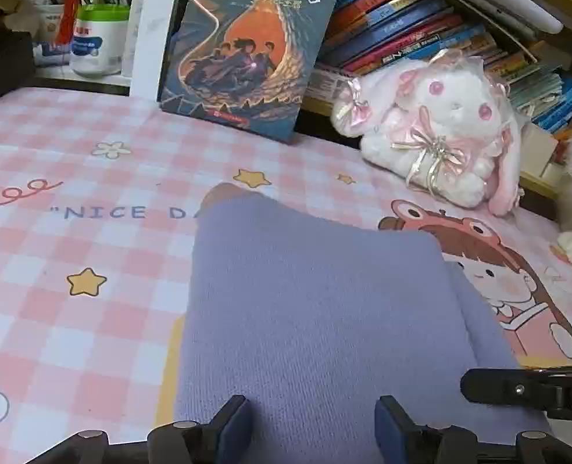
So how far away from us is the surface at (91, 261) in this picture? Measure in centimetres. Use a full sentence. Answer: Seen from the camera, the surface at (91, 261) lies at a depth of 26.7 centimetres.
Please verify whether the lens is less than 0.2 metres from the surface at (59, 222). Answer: no
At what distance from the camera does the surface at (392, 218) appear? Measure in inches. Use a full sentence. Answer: The estimated depth of the surface at (392, 218) from the camera is 16.5 inches.
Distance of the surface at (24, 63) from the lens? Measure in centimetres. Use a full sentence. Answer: From the viewpoint of this photo, the surface at (24, 63) is 50.1 centimetres away.
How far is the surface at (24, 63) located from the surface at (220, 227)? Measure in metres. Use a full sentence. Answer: The estimated distance from the surface at (220, 227) to the surface at (24, 63) is 0.490 metres.
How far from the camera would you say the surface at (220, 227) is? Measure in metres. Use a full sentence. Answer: The surface at (220, 227) lies at roughly 0.238 metres from the camera.
